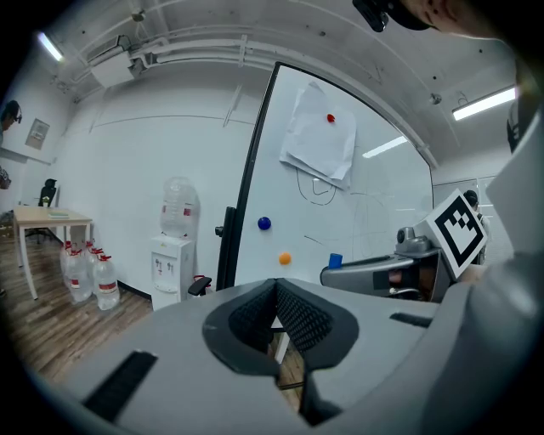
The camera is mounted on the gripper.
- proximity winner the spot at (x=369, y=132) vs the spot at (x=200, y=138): the spot at (x=369, y=132)
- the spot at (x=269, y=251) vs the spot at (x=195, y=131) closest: the spot at (x=269, y=251)
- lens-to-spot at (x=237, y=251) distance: 276 mm
